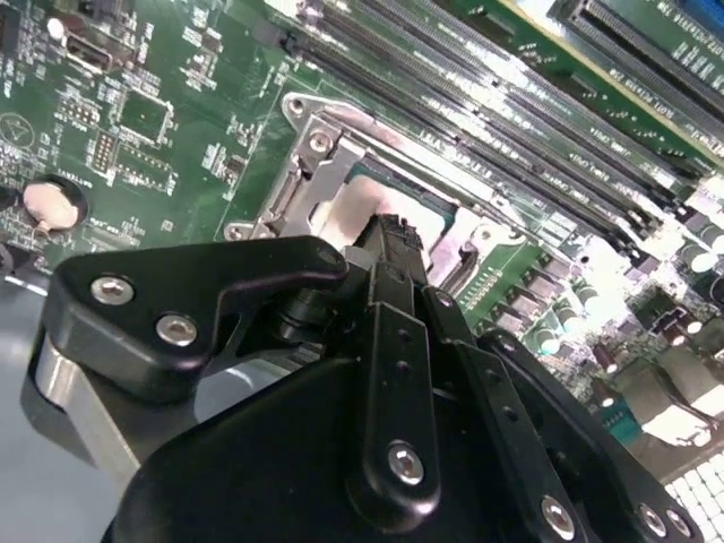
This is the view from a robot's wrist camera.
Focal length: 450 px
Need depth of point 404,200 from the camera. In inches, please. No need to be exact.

6

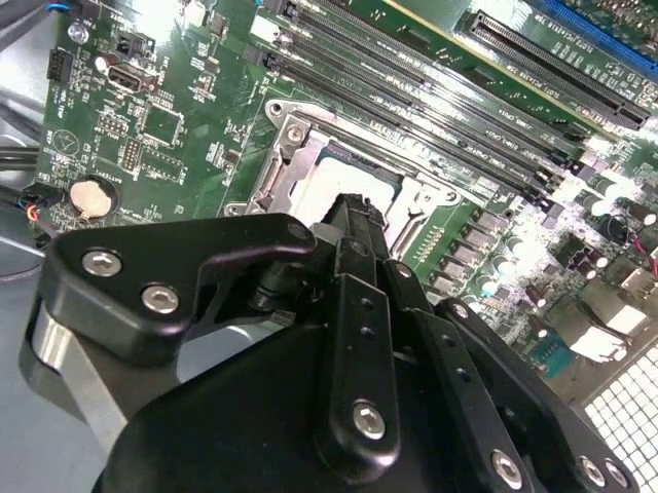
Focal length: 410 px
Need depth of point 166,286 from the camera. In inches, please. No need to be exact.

3

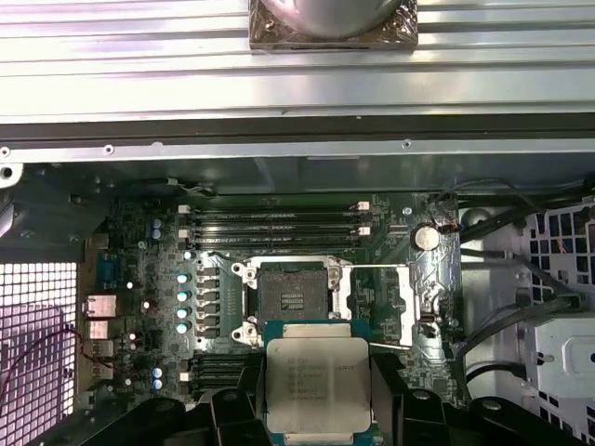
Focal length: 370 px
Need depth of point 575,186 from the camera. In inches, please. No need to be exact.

11

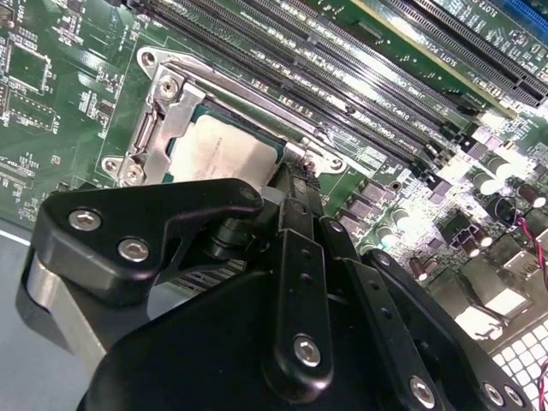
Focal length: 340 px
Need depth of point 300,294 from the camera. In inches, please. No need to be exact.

3

